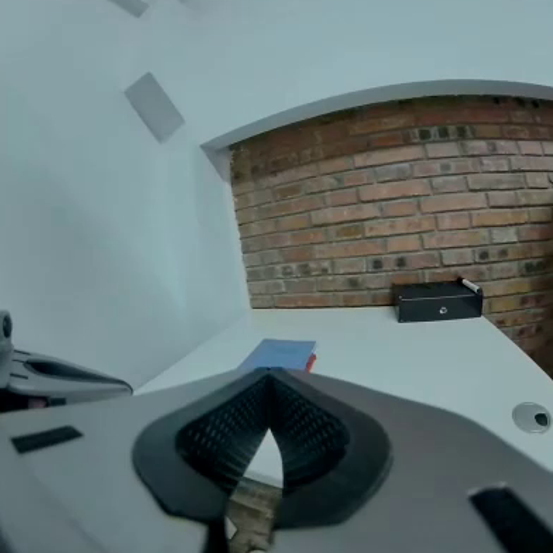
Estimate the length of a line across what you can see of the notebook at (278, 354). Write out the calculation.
Physical span ≈ 15.9 cm
Endpoints: (248, 354), (315, 354)
Apparent span = 315 - 248 = 67 px
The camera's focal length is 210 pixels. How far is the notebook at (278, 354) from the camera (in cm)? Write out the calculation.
Depth = focal length · physical span / apparent span = 210 · 15.9 / 67 = 49.8 cm
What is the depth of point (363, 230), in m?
0.678
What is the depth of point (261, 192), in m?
0.797
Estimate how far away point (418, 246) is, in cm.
61.5
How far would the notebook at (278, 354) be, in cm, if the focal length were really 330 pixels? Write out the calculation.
Depth = focal length · physical span / apparent span = 330 · 15.9 / 67 = 78.3 cm
